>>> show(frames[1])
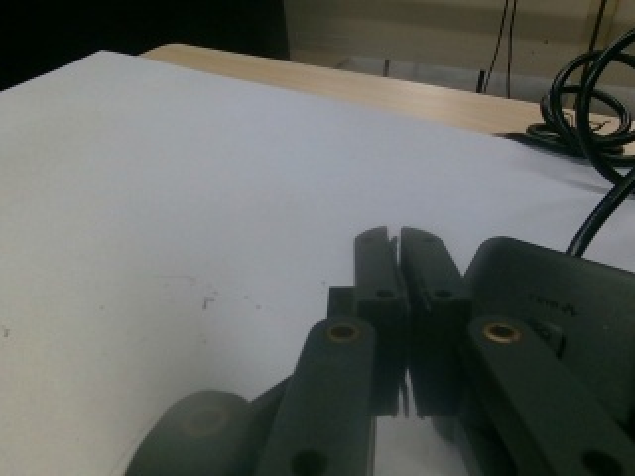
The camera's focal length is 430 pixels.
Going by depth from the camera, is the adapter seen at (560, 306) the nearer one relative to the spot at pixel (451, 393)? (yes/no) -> no
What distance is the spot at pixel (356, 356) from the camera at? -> roughly 6.5cm
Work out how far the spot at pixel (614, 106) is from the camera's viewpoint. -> roughly 29.2cm
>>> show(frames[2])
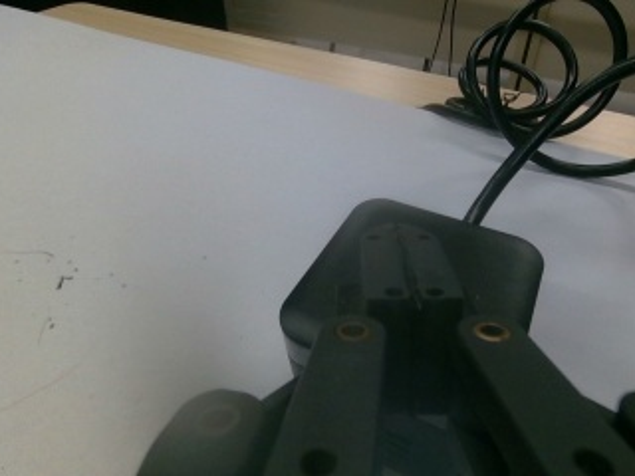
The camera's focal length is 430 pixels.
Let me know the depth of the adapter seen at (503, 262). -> roughly 11.8cm
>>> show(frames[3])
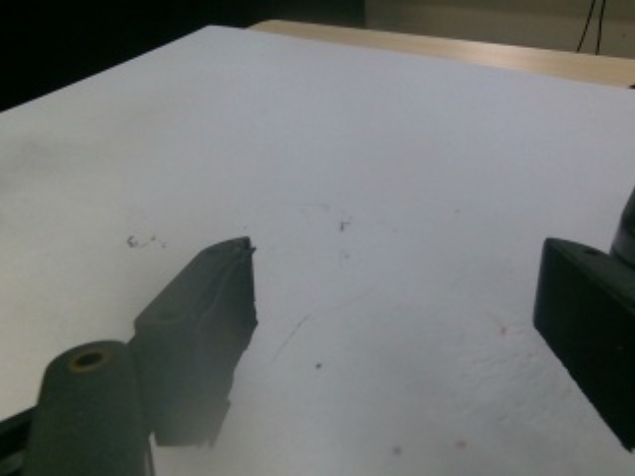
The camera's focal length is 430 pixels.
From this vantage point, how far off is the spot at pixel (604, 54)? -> roughly 111.4cm
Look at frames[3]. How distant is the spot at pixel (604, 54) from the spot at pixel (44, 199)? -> roughly 134.7cm
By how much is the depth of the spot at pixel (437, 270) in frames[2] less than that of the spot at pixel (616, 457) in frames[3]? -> 4.3cm
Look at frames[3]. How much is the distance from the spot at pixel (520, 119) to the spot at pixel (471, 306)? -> roughly 16.5cm
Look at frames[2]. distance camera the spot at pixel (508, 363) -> roughly 6.0cm
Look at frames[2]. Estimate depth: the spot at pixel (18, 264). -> roughly 21.5cm
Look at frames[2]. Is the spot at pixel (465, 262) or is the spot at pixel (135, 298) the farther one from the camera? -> the spot at pixel (135, 298)
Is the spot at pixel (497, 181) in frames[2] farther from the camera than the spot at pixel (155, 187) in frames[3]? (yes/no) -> no
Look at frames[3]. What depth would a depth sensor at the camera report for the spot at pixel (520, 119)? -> roughly 28.2cm
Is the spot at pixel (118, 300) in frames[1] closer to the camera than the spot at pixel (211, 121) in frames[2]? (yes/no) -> yes
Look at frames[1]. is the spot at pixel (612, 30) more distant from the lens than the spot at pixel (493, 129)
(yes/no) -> yes
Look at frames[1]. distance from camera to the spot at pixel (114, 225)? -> roughly 29.9cm
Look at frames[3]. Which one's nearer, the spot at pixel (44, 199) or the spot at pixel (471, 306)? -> the spot at pixel (471, 306)
